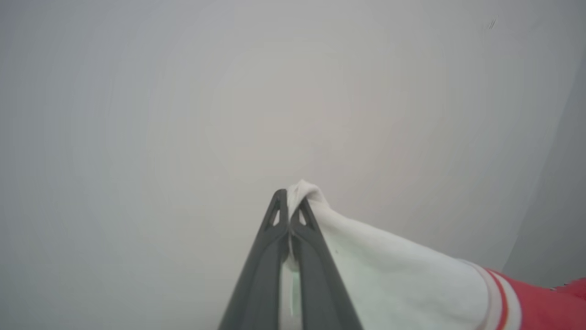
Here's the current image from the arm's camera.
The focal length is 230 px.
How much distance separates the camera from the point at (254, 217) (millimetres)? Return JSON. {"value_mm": 439}
